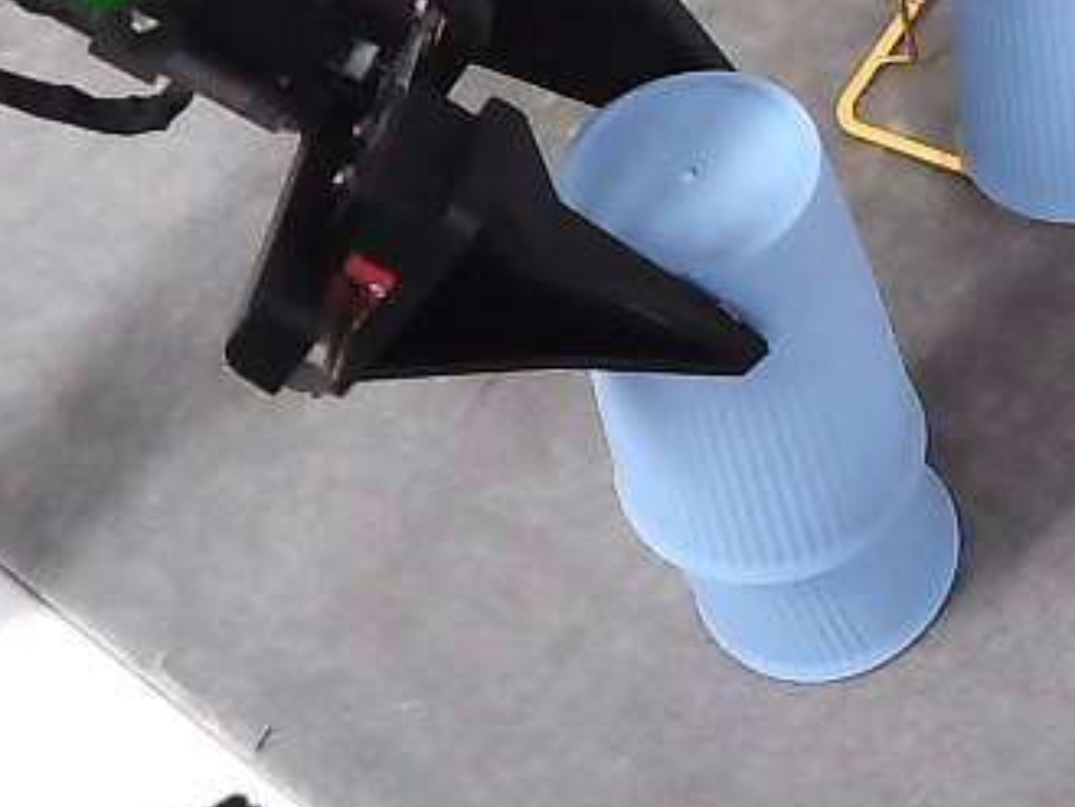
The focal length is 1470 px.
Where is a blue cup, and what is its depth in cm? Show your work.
Location: (776, 481)
Endpoints: (605, 432), (891, 329)
Apparent size = sqrt((891 - 605)^2 + (432 - 329)^2) = 304 px
True size ≈ 7.1 cm
Depth = focal length * true size / apparent size = 1470 * 7.1 / 304 = 34.3 cm
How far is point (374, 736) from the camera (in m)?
0.463
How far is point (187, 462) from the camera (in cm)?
54.4
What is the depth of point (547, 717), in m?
0.448
